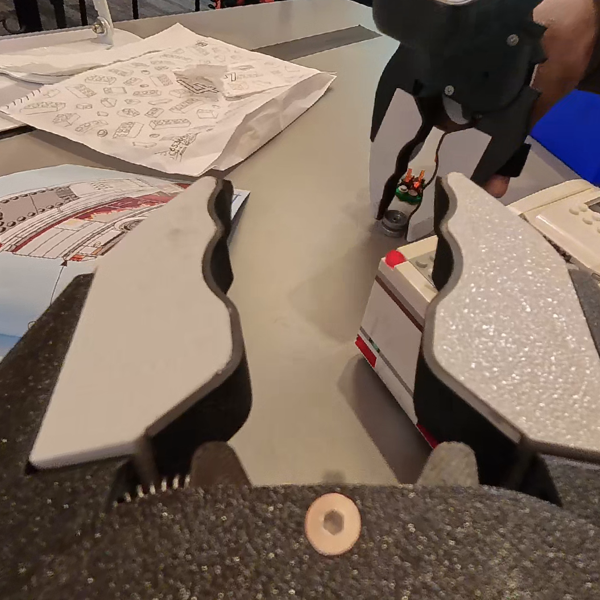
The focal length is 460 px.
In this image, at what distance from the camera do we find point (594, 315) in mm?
78

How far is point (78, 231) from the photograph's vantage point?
219 millimetres

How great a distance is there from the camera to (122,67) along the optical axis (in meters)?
0.415

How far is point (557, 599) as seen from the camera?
49mm

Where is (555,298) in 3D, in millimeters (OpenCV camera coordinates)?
(47, -1, 82)

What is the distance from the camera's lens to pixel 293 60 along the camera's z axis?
515mm

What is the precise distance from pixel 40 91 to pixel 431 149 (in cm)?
34.2

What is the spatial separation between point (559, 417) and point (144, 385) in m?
0.060

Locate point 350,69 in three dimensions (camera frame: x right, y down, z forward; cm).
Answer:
(6.2, -28.7, 51.8)

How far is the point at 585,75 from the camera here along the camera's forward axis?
25.7cm

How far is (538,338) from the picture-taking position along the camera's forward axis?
0.076 m

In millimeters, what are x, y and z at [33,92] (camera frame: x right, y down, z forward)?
(-217, -173, 366)

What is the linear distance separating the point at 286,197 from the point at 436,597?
0.992 ft

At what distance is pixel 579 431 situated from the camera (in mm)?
65

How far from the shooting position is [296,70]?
1.537 ft
